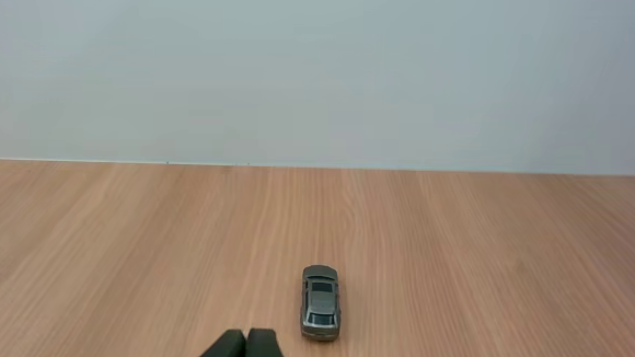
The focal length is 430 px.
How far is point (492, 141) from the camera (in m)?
0.454
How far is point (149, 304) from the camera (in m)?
0.305
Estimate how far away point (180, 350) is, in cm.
27.2
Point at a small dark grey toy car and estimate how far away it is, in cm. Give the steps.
Position in the image: (321, 311)
Opposite edges: (302, 302), (338, 302)
Size in pixels = 338 - 302 = 36 px
Actual size ≈ 2.4 cm
Depth = focal length * actual size / size in pixels = 430 * 2.4 / 36 = 28.7 cm
